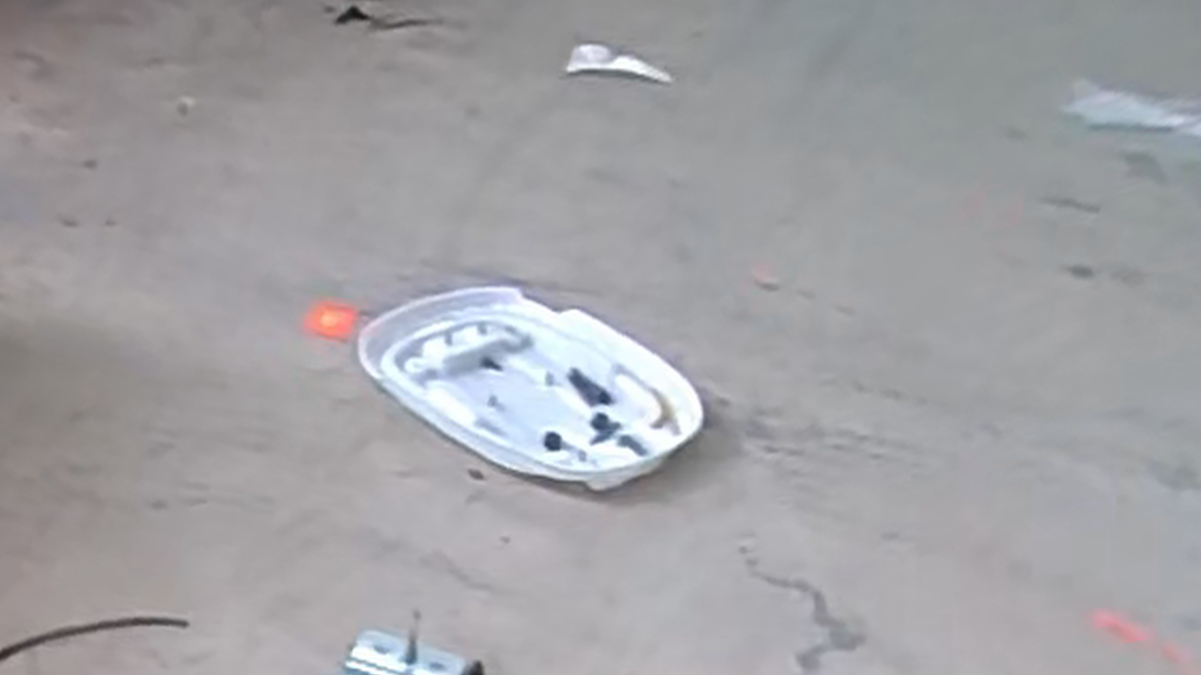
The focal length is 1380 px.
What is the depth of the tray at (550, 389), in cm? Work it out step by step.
Edges: (387, 312), (672, 455)
True size ≈ 35.1 cm
Apparent size = √((672 - 387)² + (455 - 312)²) = 319 px
Depth = focal length · true size / apparent size = 1380 · 35.1 / 319 = 151.8 cm
